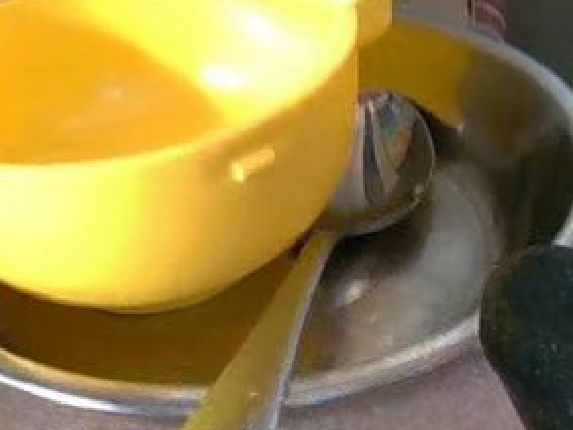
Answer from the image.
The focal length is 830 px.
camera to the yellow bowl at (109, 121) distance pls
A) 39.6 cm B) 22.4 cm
B) 22.4 cm

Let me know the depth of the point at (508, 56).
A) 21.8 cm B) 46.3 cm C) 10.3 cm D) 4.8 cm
A) 21.8 cm

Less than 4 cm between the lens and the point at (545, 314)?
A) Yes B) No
B) No

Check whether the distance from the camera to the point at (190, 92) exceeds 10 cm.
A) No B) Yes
B) Yes

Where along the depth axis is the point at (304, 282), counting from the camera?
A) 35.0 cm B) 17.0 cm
B) 17.0 cm

